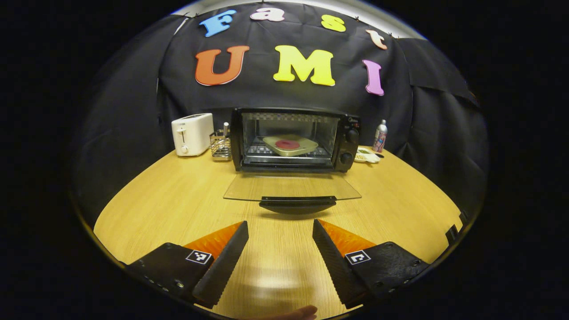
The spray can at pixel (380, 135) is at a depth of 54.1 centimeters.
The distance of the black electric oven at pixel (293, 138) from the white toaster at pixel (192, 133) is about 34.9 centimeters.
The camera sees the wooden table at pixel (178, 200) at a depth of 24.9 centimeters.
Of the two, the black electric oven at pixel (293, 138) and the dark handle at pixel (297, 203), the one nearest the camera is the dark handle.
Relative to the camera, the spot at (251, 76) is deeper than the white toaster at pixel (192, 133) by 15.4 centimeters.
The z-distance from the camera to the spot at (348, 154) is 34.6 centimeters.
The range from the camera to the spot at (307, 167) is 37.1 centimeters.
